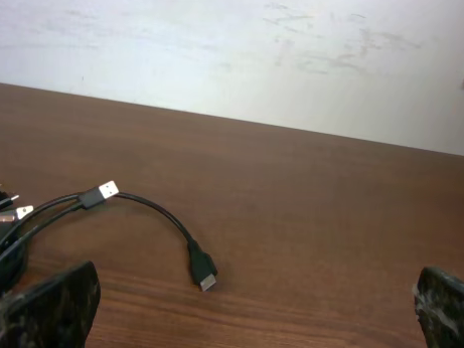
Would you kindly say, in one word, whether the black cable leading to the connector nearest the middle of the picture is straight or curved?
Curved
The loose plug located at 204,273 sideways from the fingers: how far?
left by 5.0 centimeters
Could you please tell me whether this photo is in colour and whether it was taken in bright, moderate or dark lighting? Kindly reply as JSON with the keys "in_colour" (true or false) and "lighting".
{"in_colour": true, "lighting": "moderate"}
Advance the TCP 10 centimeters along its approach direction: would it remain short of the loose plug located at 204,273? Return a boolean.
true
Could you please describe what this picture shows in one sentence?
Black cables with metal-tipped connectors lie on the left side of a brown wooden surface in front of a scuffed whitish wall, with dark gripper fingers visible at the lower corners.
